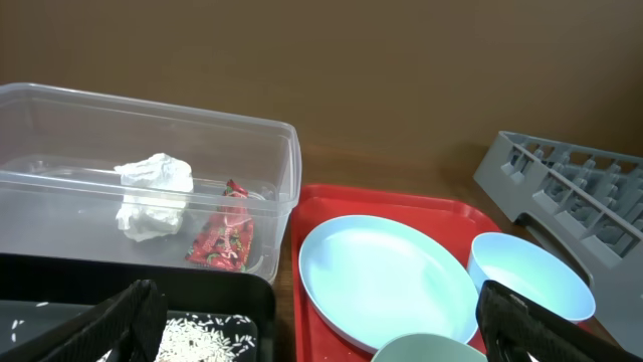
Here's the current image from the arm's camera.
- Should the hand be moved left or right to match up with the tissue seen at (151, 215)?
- left
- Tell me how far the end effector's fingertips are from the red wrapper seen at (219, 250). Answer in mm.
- 248 mm
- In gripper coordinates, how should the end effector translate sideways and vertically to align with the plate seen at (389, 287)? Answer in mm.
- right 70 mm, down 176 mm
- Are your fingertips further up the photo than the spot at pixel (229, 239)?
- no
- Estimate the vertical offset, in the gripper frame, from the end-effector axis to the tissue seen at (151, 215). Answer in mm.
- down 97 mm
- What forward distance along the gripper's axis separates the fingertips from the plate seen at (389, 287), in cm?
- 18.7 cm
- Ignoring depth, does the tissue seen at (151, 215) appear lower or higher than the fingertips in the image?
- higher
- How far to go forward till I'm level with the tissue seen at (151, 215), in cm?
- 20.0 cm
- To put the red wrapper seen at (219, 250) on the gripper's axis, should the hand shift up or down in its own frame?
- down
